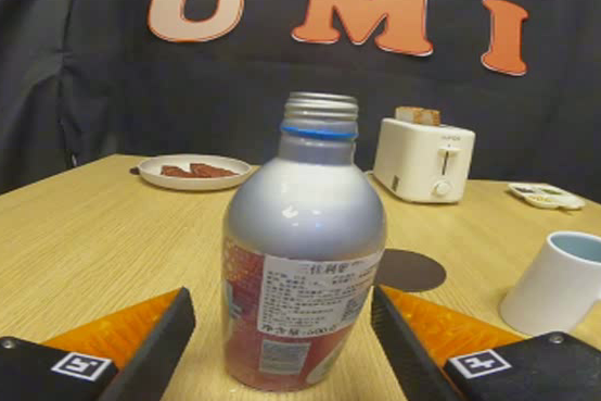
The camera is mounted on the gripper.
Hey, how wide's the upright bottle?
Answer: about 0.067m
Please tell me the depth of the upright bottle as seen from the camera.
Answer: about 0.131m
